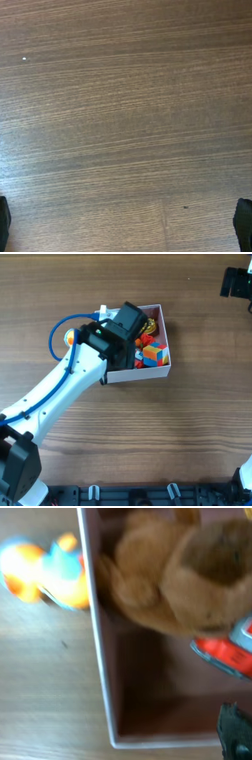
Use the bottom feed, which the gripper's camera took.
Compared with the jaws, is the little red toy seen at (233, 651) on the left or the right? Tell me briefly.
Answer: Right, no doubt.
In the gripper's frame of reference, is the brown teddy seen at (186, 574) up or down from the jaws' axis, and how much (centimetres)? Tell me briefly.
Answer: Should be 4.4cm up.
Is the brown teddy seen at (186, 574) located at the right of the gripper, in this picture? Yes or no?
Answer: Yes.
